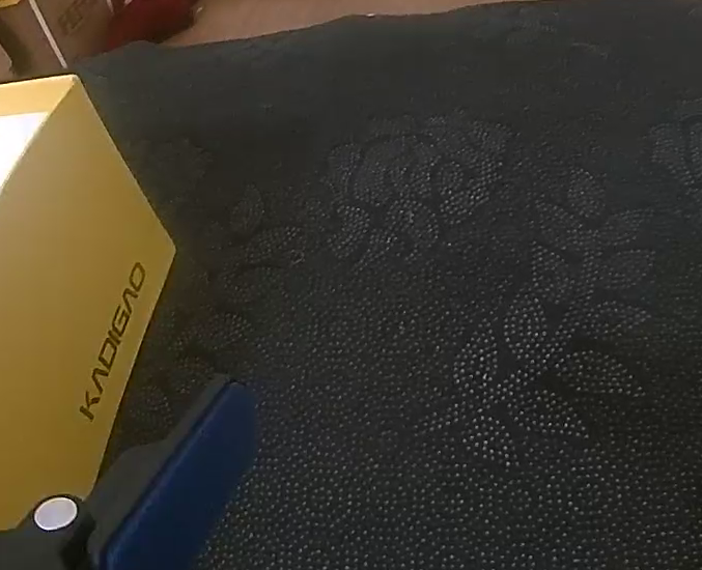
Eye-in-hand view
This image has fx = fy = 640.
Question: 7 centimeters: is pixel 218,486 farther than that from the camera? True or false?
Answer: true

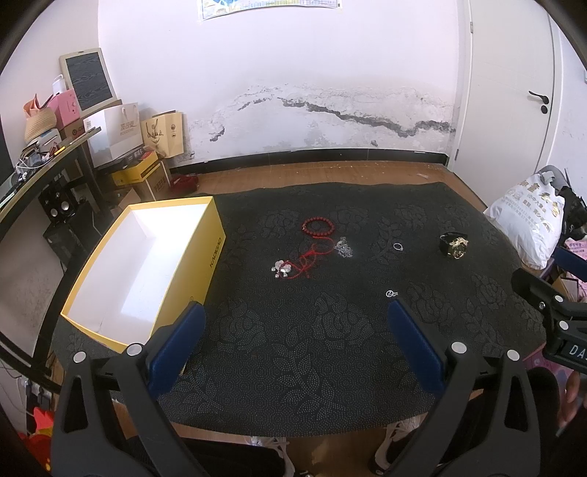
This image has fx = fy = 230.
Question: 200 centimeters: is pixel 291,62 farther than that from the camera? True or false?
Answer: false

